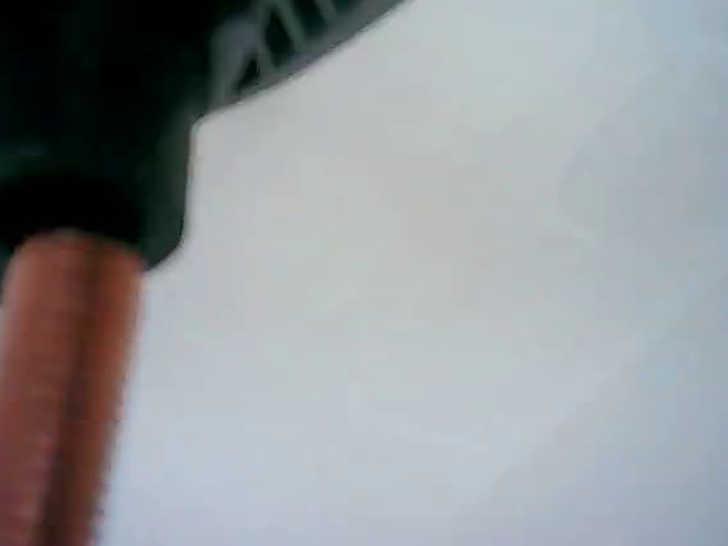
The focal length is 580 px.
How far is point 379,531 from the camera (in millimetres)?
228

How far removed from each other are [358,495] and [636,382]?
111 millimetres

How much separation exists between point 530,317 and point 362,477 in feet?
0.289

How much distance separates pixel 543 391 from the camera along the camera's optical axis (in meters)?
0.216

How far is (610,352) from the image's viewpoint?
21.0cm

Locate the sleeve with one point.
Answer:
(66,113)

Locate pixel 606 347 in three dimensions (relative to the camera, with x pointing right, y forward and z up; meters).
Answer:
(0.085, 0.210, -0.026)

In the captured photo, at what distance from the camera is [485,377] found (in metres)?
0.213

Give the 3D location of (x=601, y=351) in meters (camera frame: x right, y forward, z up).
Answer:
(0.084, 0.210, -0.028)

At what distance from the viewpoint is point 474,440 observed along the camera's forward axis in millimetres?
223

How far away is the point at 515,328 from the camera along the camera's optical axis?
20.5cm

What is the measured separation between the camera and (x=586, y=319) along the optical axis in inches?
8.06

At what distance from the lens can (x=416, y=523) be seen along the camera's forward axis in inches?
9.00
